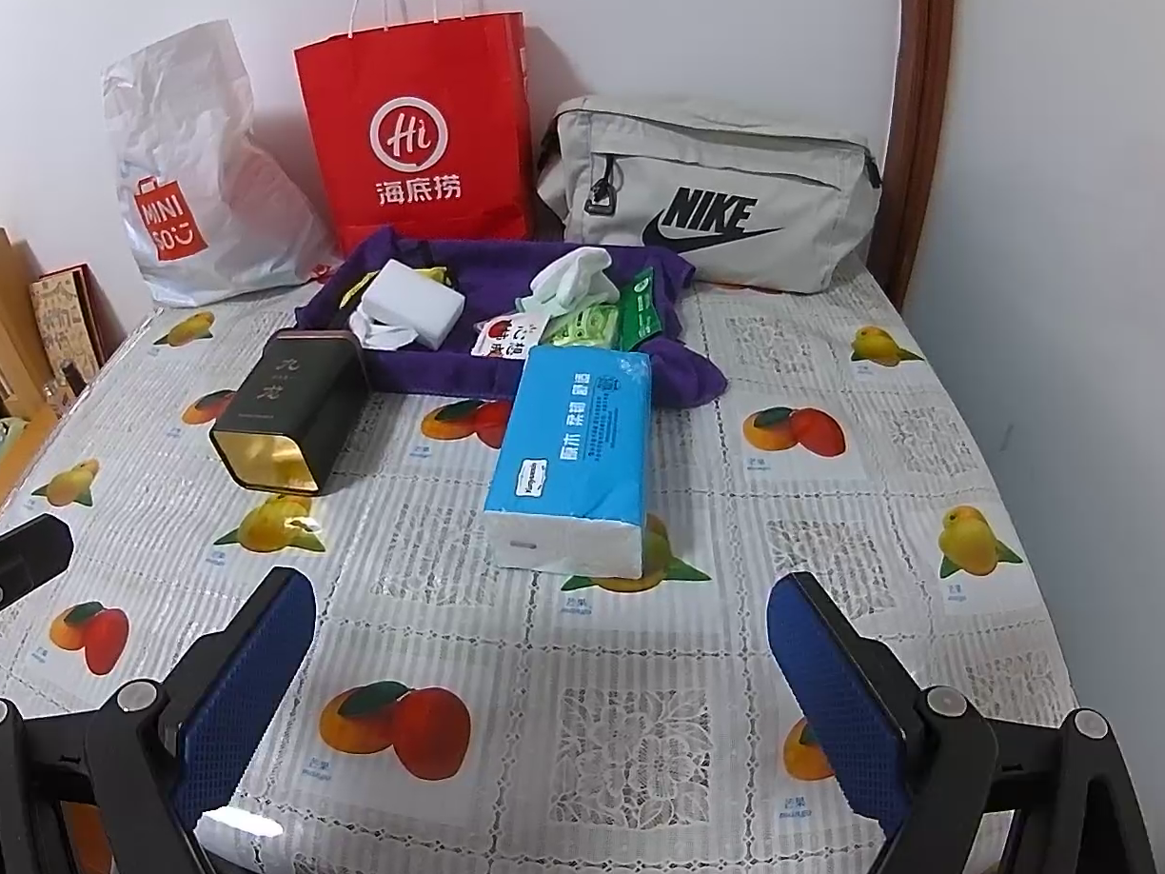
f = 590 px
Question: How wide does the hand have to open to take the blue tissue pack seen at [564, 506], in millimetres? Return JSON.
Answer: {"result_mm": 86}

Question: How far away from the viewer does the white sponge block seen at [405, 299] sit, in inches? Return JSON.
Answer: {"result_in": 19.8}

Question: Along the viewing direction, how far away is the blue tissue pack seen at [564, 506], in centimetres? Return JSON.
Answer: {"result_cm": 31.4}

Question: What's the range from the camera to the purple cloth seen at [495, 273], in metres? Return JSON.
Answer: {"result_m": 0.612}

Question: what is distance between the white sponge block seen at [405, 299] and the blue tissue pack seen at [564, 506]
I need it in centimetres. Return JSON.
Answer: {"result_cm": 27.5}

